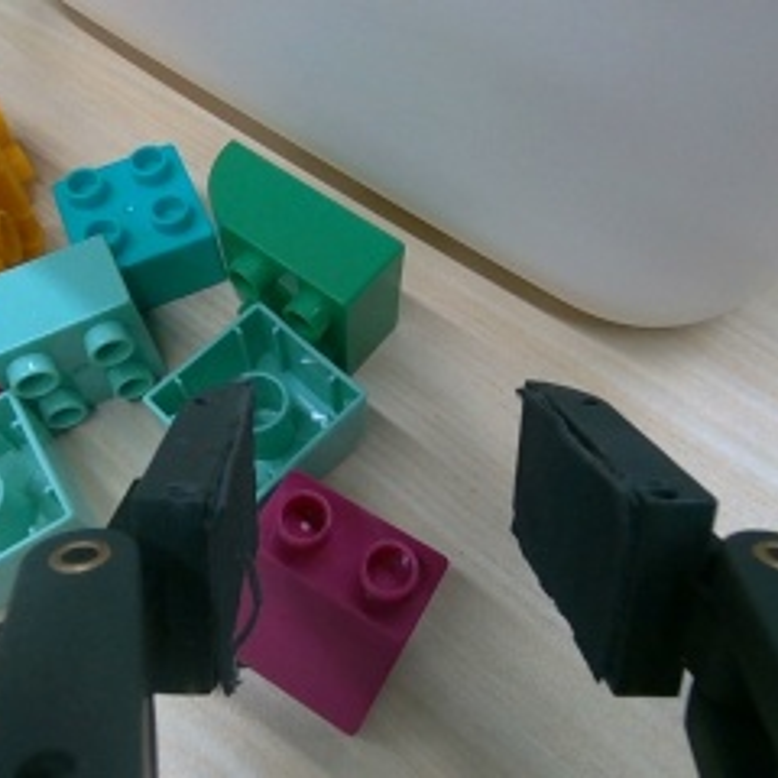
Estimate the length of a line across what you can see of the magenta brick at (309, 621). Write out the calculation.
Real size ~ 3.5 cm
Opposite edges: (276, 681), (369, 514)
Apparent size = sqrt((369 - 276)**2 + (681 - 514)**2) = 191 px
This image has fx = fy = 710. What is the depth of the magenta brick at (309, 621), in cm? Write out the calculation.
Distance = focal length * real size / apparent size = 710 * 3.5 / 191 = 13.0 cm
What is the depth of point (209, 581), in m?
0.07
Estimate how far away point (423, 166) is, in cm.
15.3
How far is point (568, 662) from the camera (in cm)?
13.4
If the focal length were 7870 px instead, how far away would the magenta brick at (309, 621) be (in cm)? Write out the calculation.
Distance = focal length * real size / apparent size = 7870 * 3.5 / 191 = 144.2 cm
